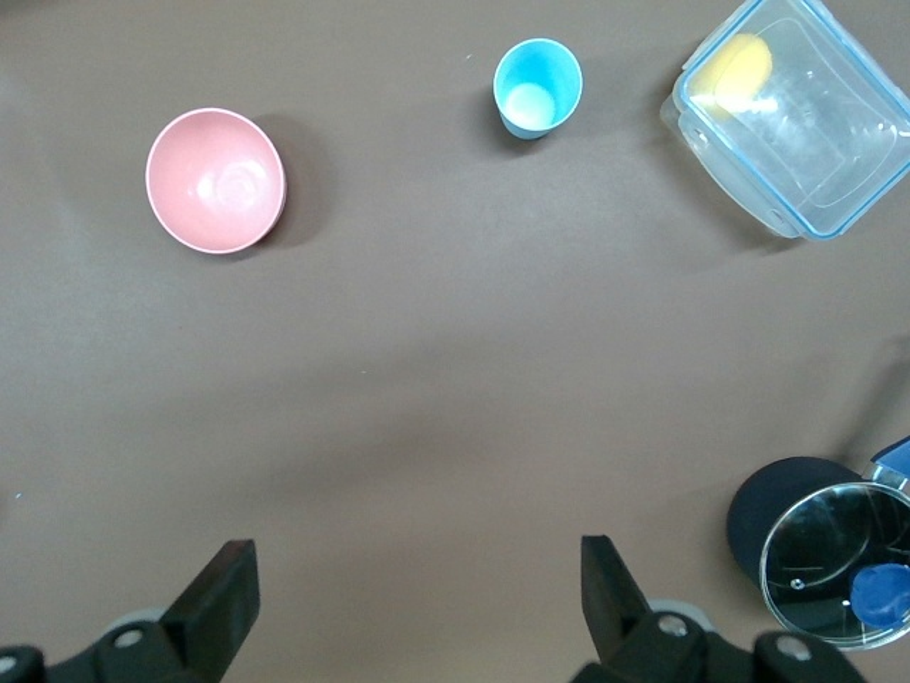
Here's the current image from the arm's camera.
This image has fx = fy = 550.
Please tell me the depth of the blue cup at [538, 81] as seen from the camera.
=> 53.8 cm.
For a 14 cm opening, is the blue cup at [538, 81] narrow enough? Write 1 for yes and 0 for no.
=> 1
